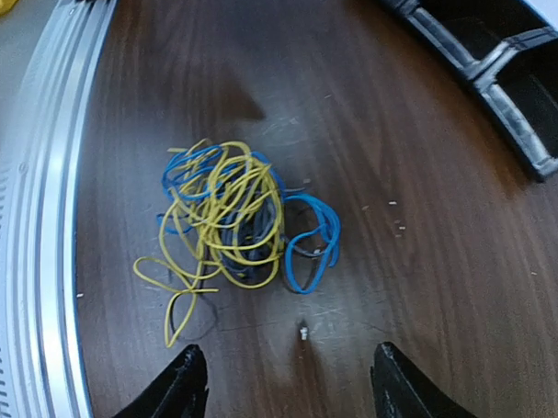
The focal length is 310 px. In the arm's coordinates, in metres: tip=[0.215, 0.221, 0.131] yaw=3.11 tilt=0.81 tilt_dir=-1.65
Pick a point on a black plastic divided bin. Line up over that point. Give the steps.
Black plastic divided bin: at (529, 92)
Where the gripper would land: (283, 339)
Offset right in the picture ≈ 0.319 m
Offset up in the picture ≈ 0.248 m
Picture right, in the arm's axes = (cos(yaw), sin(yaw)) = (cos(3.11), sin(3.11)) = (-1.000, 0.032)
Picture up, in the arm's axes = (-sin(yaw), cos(yaw)) = (-0.032, -1.000)
Move = offset right × picture right + offset up × picture up = 0.319 × (-1.000, 0.032) + 0.248 × (-0.032, -1.000) = (-0.327, -0.238) m
New position = tip + move = (0.215, 0.221) + (-0.327, -0.238) = (-0.112, -0.017) m
Distance to move = √((-0.327)² + (-0.238)²) = 0.404 m
Already lined up (within 0.02 m)? 0.404 ≥ 0.02, so no
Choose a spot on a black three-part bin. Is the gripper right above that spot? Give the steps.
Black three-part bin: at (447, 9)
Where the gripper would land: (283, 339)
Offset right in the picture ≈ 0.217 m
Offset up in the picture ≈ 0.356 m
Picture right, in the arm's axes = (cos(yaw), sin(yaw)) = (cos(3.11), sin(3.11)) = (-1.000, 0.032)
Picture up, in the arm's axes = (-sin(yaw), cos(yaw)) = (-0.032, -1.000)
Move = offset right × picture right + offset up × picture up = 0.217 × (-1.000, 0.032) + 0.356 × (-0.032, -1.000) = (-0.228, -0.349) m
New position = tip + move = (0.215, 0.221) + (-0.228, -0.349) = (-0.013, -0.128) m
Distance to move = √((-0.228)² + (-0.349)²) = 0.417 m
Lined up (within 0.02 m)? 0.417 ≥ 0.02, so no
